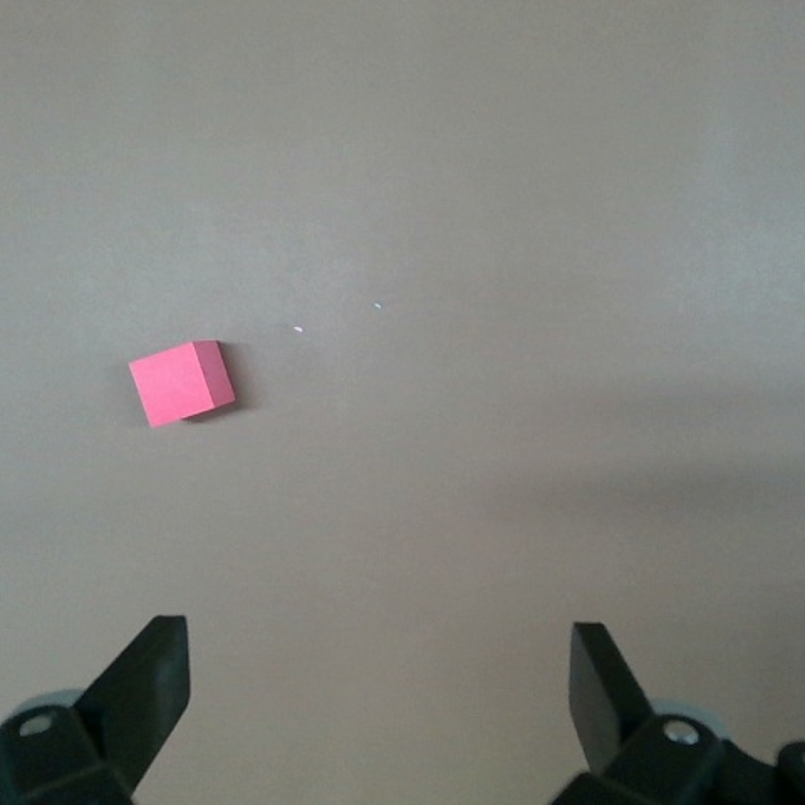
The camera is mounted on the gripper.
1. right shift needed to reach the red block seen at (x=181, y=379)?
No.
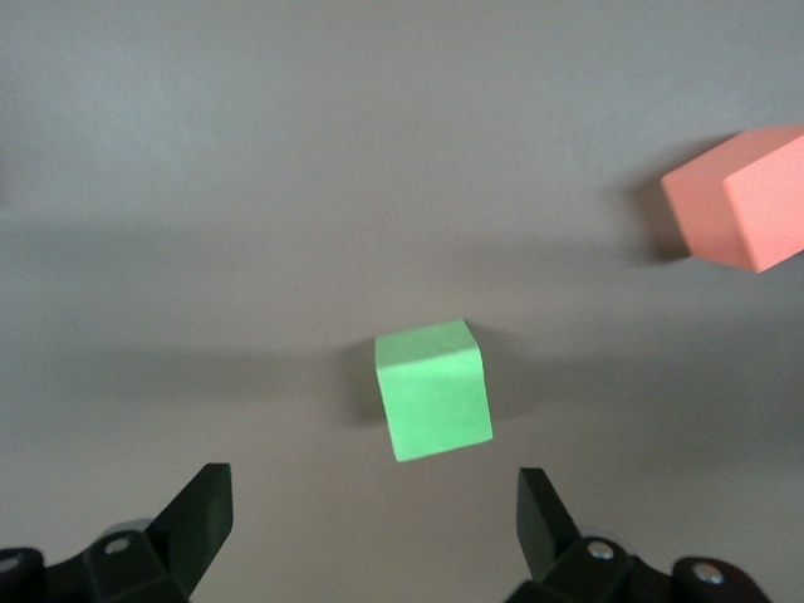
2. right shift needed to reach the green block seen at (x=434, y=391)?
Yes.
